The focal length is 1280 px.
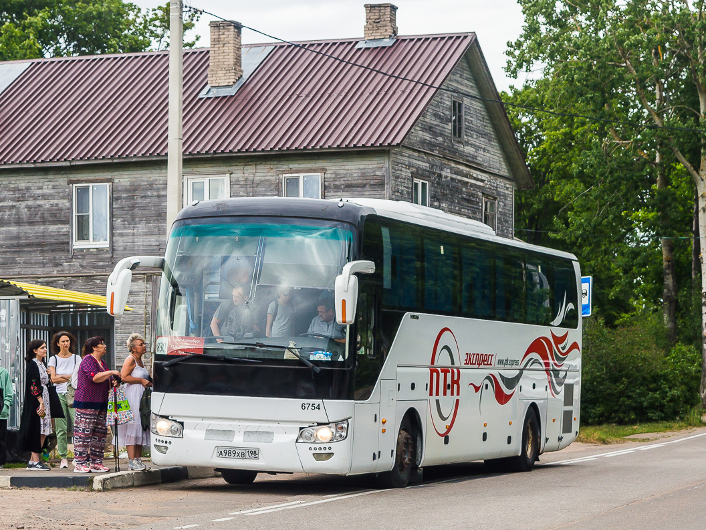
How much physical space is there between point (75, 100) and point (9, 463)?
19.7 meters

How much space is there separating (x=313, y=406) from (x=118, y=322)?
1935cm

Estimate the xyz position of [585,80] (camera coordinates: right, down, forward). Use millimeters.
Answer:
(7973, -6303, 43911)

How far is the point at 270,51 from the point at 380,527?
2672 centimetres

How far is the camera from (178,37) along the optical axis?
62.5ft

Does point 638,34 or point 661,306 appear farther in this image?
point 661,306

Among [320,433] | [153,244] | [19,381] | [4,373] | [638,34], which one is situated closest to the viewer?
[320,433]

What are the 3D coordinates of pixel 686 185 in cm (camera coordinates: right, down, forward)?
(1461, -350, 5619)

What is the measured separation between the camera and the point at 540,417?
2084 cm

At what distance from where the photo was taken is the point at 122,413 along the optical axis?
16.5m

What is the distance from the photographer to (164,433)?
49.0ft

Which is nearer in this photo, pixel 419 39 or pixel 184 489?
pixel 184 489

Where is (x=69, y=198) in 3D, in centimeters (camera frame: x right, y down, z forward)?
(-750, -176, 3401)

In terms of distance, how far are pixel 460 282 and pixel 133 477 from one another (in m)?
5.16

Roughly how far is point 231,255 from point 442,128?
2057 cm

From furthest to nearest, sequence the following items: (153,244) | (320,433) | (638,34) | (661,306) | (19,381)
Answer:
(661,306), (638,34), (153,244), (19,381), (320,433)

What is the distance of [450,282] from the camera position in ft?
56.8

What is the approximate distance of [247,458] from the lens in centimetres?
1449

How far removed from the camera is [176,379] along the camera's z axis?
14834 mm

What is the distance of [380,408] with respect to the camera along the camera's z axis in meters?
15.3

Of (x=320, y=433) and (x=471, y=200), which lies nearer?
(x=320, y=433)

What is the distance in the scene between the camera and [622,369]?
34.6 m

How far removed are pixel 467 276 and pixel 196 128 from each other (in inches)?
679
